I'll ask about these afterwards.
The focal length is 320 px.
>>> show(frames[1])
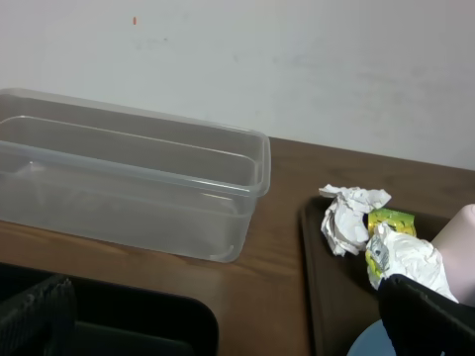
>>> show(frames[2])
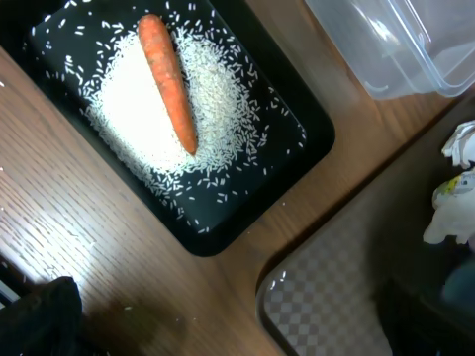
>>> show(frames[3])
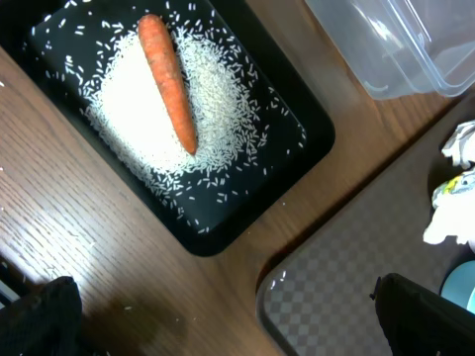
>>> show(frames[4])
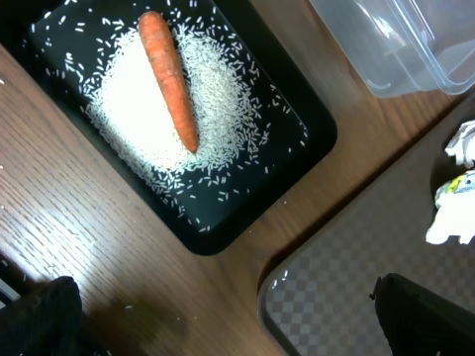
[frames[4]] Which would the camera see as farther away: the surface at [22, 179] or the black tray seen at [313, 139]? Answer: the black tray seen at [313, 139]
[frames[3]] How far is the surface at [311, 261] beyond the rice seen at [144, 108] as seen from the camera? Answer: approximately 0.057 m
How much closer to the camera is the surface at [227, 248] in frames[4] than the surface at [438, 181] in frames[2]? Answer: 0.067 m
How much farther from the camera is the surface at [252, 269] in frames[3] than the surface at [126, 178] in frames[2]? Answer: 0.047 m
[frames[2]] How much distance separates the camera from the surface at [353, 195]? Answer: approximately 0.372 m
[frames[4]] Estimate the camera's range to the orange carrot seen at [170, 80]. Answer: approximately 0.286 m
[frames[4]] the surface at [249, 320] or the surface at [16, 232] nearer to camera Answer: the surface at [16, 232]
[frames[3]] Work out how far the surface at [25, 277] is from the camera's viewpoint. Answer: approximately 0.283 m
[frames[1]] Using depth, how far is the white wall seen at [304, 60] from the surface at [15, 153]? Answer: approximately 0.450 m
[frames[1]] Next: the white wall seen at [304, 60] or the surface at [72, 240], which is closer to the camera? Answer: the surface at [72, 240]
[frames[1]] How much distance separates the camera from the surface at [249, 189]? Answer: approximately 0.267 m
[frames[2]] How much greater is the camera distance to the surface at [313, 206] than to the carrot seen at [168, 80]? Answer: approximately 0.070 m
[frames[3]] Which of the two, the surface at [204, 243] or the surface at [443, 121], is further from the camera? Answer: the surface at [443, 121]
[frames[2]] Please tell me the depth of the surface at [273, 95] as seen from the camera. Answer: approximately 0.336 m
